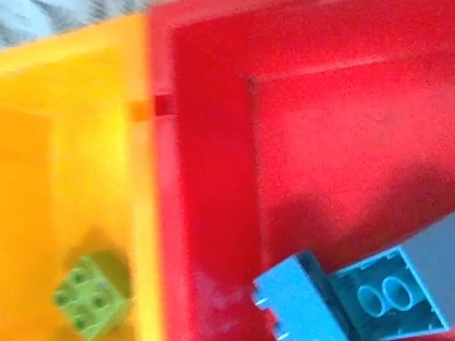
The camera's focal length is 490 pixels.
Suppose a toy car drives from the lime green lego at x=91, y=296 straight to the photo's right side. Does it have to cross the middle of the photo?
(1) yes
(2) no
(1)
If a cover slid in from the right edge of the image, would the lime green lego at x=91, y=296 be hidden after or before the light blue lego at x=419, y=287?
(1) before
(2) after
(2)
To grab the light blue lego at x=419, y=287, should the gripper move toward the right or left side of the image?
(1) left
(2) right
(2)
